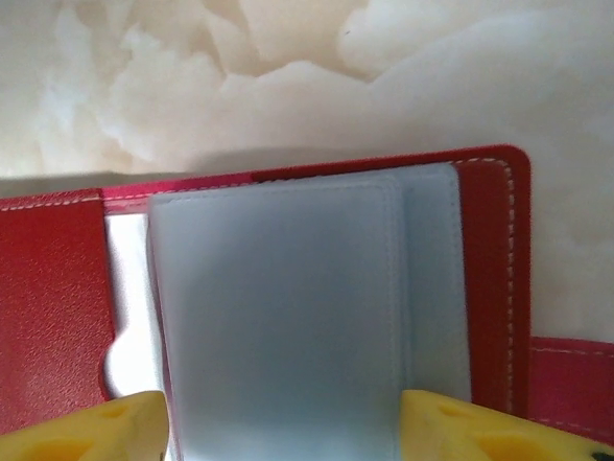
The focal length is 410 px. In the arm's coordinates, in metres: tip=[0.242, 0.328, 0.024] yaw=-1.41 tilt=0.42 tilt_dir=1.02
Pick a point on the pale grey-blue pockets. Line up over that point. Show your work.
Pale grey-blue pockets: at (280, 345)
Where the gripper would land: (282, 410)
Error right in the picture ≈ 0.000 m
Error up in the picture ≈ 0.016 m
Picture right, in the arm's axes = (cos(yaw), sin(yaw)) = (cos(-1.41), sin(-1.41)) = (0.160, -0.987)
Picture up, in the arm's axes = (-sin(yaw), cos(yaw)) = (0.987, 0.160)
Move = error right * picture right + error up * picture up = 0.000 * (0.160, -0.987) + 0.016 * (0.987, 0.160) = (0.016, 0.003) m
Goal = tip + move = (0.242, 0.328) + (0.016, 0.003) = (0.258, 0.331) m
Length of the move = sqrt(0.016^2 + 0.003^2) = 0.016 m
Lined up already (within 0.02 m)? 0.016 < 0.02, so yes
